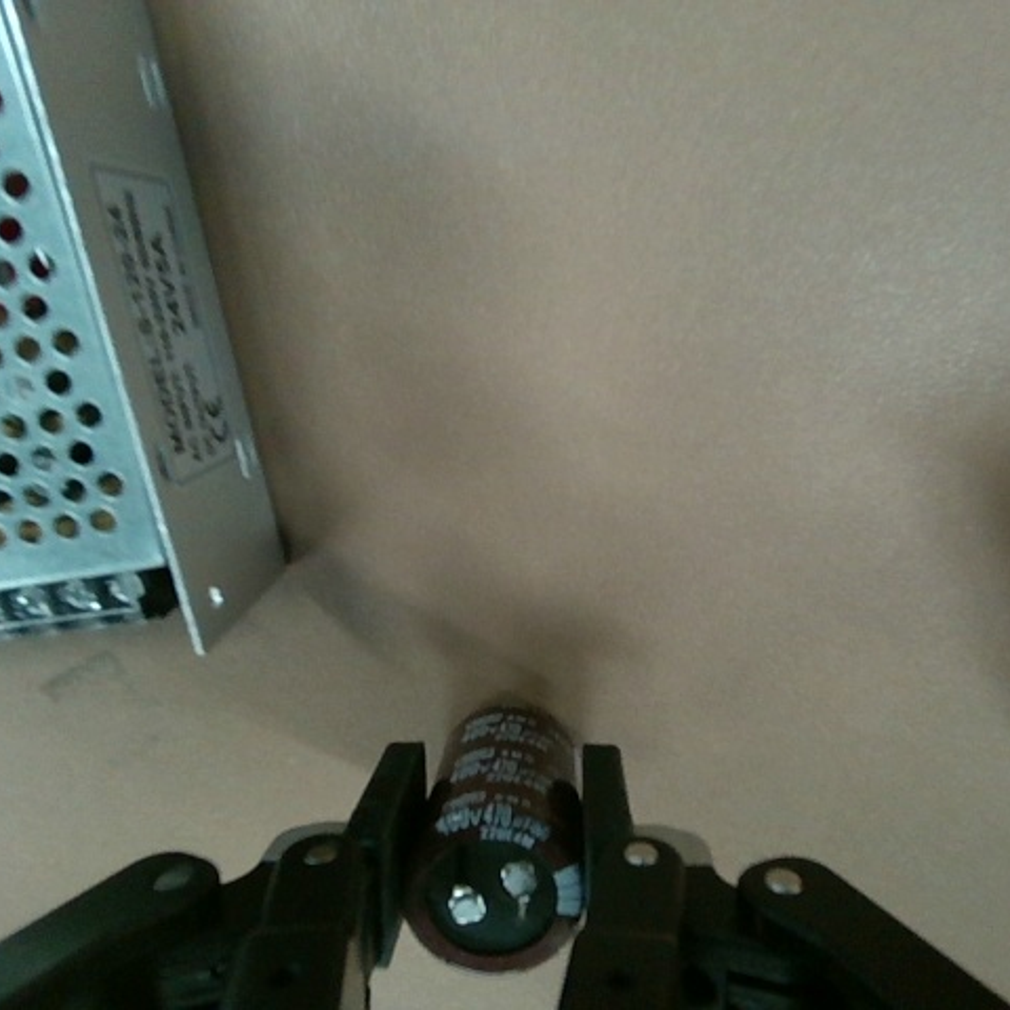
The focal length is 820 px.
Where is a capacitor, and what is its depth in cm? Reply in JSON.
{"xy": [495, 867], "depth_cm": 12.8}
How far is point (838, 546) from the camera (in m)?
0.155
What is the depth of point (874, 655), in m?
0.161
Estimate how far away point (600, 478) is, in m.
0.153
